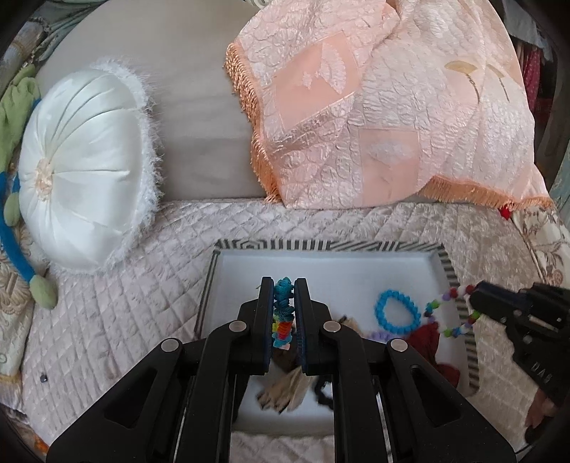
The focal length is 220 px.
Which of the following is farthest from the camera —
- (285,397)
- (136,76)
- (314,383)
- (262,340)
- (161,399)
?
(136,76)

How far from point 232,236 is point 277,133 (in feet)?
0.556

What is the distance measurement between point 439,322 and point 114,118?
20.70 inches

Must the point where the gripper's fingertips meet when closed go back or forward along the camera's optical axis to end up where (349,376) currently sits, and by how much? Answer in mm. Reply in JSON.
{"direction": "back", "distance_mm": 78}

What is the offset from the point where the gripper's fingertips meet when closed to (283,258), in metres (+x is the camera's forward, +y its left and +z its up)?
(0.168, -0.002, 0.000)

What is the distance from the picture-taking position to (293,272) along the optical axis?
286 mm

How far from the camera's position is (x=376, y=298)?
0.255 metres

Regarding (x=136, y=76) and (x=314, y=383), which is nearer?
(x=314, y=383)

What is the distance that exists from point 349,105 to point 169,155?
0.316 meters

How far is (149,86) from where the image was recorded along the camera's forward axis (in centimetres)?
24.4

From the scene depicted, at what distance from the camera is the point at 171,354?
61 millimetres

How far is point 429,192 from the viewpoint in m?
0.347

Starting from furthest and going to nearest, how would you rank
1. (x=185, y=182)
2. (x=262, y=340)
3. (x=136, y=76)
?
(x=185, y=182) > (x=136, y=76) > (x=262, y=340)

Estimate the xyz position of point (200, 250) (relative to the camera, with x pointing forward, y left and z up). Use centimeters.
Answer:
(32.4, 12.7, -2.6)

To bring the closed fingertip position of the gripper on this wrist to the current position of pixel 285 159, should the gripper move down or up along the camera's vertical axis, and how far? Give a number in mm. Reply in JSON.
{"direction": "up", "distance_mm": 147}

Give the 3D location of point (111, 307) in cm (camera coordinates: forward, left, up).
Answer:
(24.7, 26.2, -11.3)

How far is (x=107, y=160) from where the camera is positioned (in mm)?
215

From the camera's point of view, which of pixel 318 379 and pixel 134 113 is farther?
pixel 134 113

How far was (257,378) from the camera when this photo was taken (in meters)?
0.199

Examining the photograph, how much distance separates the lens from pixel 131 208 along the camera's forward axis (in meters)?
0.261

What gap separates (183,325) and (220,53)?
39.9 centimetres

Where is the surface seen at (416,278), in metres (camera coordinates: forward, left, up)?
(0.270, -0.193, -0.065)

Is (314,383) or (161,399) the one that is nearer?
(161,399)

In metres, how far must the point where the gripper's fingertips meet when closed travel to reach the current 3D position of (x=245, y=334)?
0.057

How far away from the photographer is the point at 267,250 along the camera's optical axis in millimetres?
291

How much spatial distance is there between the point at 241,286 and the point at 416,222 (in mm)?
320

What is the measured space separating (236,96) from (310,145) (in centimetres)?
14.2
